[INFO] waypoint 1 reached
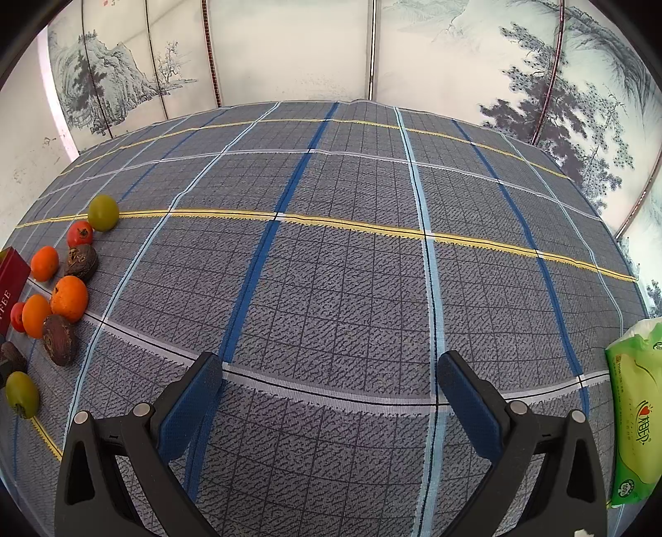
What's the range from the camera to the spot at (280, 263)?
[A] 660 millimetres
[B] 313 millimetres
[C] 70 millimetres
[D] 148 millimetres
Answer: D
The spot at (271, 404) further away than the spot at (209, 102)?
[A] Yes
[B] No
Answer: B
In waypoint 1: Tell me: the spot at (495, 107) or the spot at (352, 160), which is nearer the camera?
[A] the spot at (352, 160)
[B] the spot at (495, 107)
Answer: A
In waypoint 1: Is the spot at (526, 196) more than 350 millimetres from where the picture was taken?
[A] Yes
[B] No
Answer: B
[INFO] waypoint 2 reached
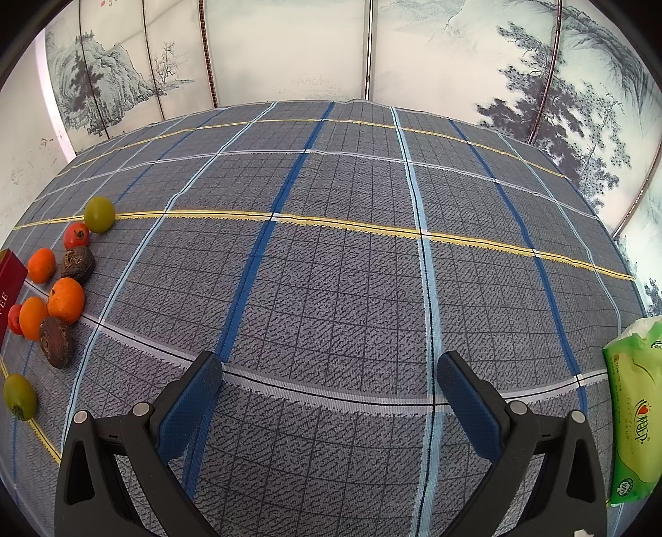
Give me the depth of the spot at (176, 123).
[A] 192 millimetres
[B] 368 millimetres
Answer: B
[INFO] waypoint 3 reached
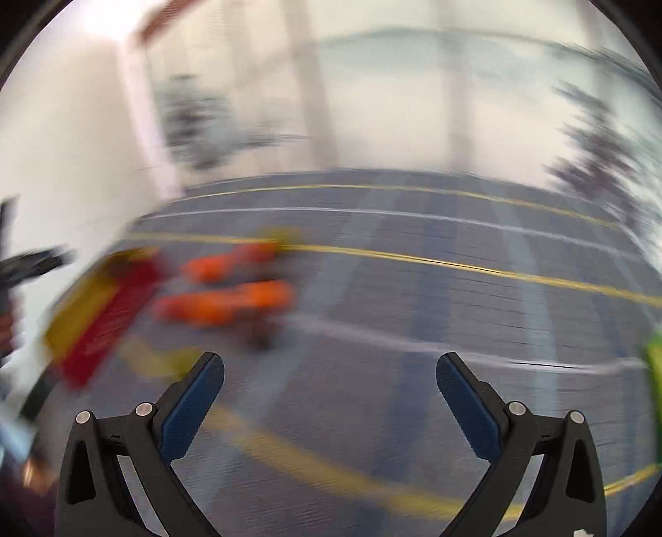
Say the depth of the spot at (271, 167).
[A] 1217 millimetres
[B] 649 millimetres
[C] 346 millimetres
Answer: A
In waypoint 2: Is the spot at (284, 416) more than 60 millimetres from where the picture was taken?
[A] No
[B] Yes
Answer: B
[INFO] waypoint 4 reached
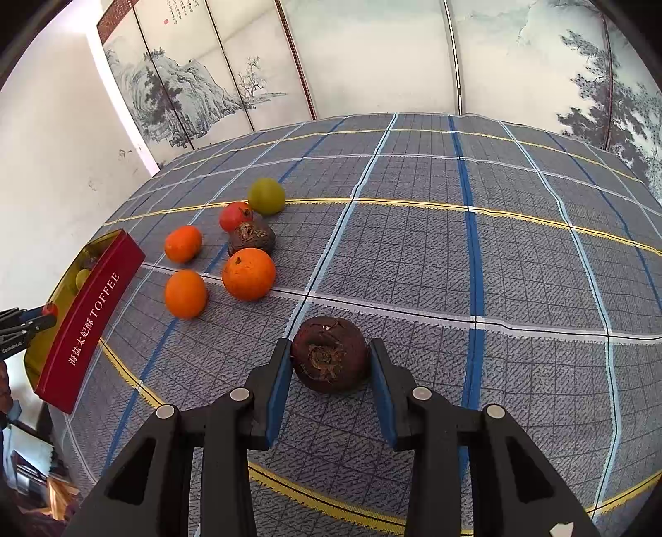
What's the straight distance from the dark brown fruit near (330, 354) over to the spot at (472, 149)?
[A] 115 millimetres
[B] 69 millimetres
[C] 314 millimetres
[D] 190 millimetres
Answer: C
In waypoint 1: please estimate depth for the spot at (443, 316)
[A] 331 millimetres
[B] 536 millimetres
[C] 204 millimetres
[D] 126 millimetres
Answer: D
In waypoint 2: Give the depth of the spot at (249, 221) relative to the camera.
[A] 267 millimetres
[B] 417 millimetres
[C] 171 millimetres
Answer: C
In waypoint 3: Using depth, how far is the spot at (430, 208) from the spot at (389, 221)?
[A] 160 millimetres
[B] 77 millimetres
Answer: B
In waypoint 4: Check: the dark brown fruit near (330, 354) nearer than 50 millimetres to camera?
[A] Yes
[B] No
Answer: B
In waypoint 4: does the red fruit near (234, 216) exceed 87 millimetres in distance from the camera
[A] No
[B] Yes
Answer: B
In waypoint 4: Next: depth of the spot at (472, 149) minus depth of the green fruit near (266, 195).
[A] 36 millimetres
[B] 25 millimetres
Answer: A
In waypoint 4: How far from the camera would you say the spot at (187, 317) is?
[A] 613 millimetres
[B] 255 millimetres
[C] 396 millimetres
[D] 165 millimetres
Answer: D
